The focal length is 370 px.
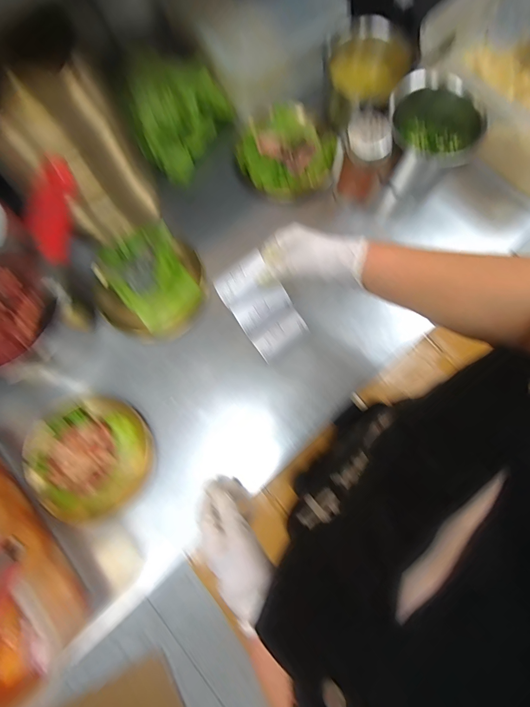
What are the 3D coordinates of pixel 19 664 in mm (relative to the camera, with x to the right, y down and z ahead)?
(-294, 373, 440)

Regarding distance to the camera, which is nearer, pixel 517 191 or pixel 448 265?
pixel 448 265

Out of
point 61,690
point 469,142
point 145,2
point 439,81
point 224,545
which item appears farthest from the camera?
point 61,690

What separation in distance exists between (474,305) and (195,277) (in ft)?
1.262

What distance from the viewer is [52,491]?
494 millimetres

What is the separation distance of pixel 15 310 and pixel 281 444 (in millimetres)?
409

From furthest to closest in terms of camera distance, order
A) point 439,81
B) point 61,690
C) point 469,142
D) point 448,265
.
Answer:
point 61,690 → point 469,142 → point 439,81 → point 448,265

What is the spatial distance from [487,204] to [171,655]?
4.922 feet

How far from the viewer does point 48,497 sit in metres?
0.492

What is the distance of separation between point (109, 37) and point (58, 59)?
0.352 metres

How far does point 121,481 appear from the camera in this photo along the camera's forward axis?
1.638 ft

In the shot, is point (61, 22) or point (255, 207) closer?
point (61, 22)

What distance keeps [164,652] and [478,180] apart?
1.533 meters

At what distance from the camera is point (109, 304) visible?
1.847 feet

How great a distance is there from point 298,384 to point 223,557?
0.242m

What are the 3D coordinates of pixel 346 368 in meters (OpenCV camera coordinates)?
(0.120, 0.022, 0.538)

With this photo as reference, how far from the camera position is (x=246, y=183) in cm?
61.7

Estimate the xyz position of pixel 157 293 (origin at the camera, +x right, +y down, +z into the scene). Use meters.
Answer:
(-0.163, -0.091, 0.555)

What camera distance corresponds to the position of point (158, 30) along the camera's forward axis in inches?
26.40

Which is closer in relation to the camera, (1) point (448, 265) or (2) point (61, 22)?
(1) point (448, 265)

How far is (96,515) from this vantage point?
48.4 cm

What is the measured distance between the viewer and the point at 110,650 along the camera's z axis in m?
1.195

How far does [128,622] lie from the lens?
1.198 meters
